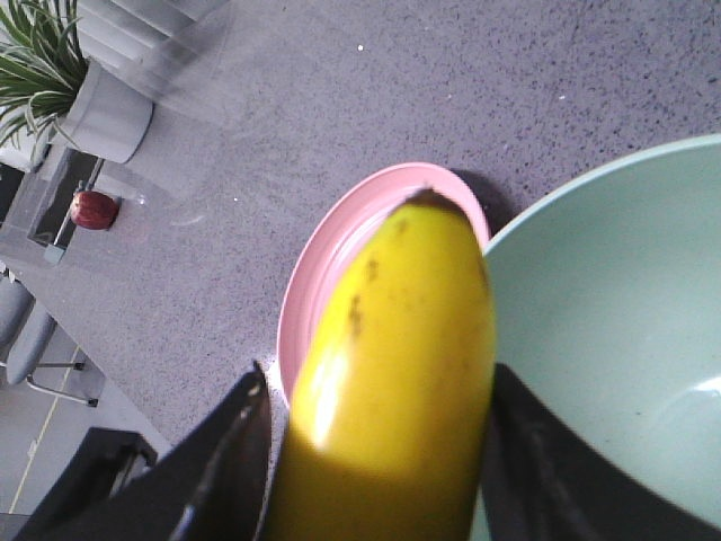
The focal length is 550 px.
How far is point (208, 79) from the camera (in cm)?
93.1
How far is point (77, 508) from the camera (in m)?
0.171
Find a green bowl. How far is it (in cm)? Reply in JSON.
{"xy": [606, 271], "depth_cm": 21.5}
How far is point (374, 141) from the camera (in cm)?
48.2
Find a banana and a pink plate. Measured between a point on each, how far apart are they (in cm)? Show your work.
Banana: pixel (379, 461), depth ~ 8.1 cm
Pink plate: pixel (354, 219), depth ~ 42.7 cm
Offset across the image ~ 6.1 cm
Depth offset = 42.7 - 8.1 = 34.6 cm
Total distance = sqrt(offset across the image**2 + depth offset**2) = sqrt(6.1**2 + 34.6**2) = 35.1 cm
